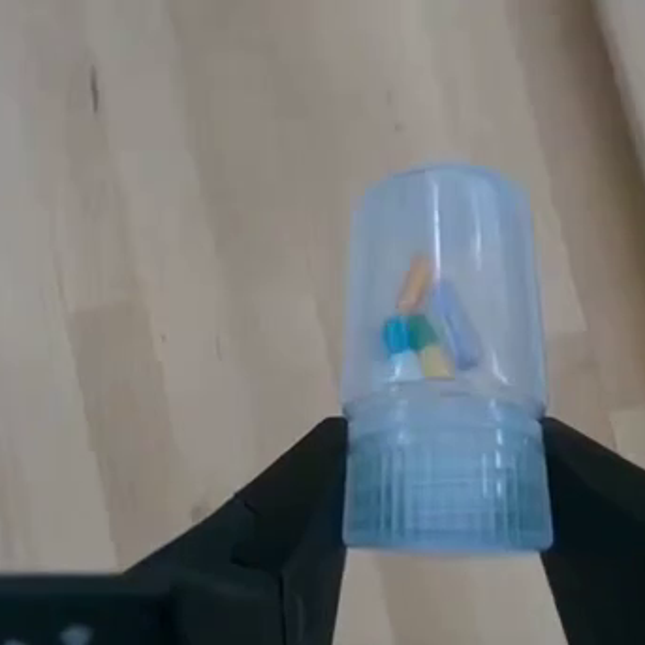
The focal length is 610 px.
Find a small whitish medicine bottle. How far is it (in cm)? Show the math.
Position in the image: (444, 373)
Endpoints: (438, 166), (448, 551)
Apparent size = √((448 - 438)² + (551 - 166)²) = 385 px
Physical size ≈ 6.3 cm
Depth = focal length · physical size / apparent size = 610 · 6.3 / 385 = 10.0 cm
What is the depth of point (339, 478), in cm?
8.2
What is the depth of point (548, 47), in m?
0.336
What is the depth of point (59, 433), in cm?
34.5
